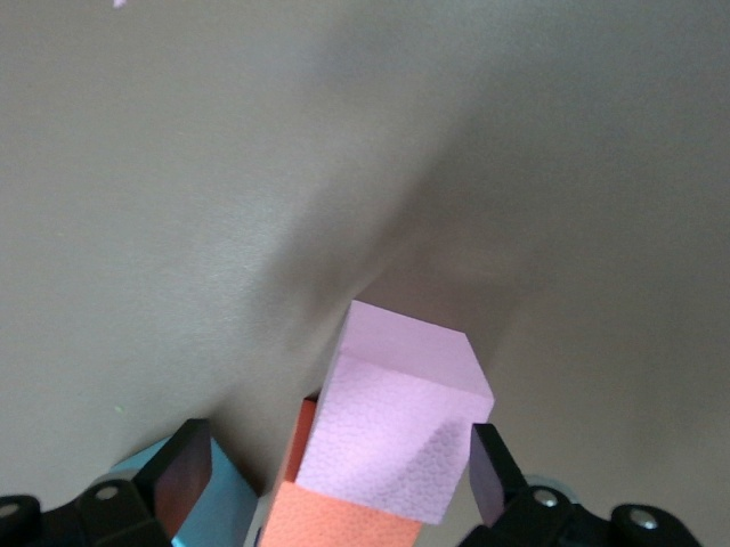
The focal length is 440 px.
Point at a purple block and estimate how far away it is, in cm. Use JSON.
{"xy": [406, 390], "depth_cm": 16.1}
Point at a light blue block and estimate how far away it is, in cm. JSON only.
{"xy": [219, 521], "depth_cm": 21.2}
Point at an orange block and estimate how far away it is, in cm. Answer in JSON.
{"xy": [305, 517], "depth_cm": 17.5}
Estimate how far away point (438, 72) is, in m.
0.191
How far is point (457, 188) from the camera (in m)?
0.204
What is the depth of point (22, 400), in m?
0.234
